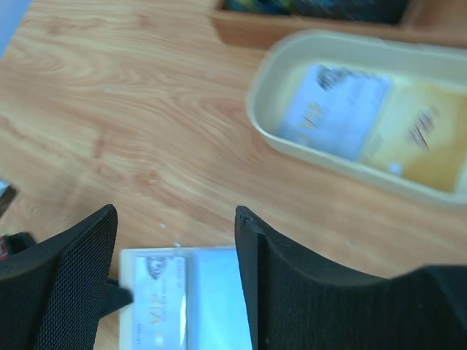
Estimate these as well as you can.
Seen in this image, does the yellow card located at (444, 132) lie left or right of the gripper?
Right.
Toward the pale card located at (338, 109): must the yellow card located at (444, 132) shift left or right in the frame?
Left.
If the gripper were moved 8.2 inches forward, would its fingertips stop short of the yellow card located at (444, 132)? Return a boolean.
False
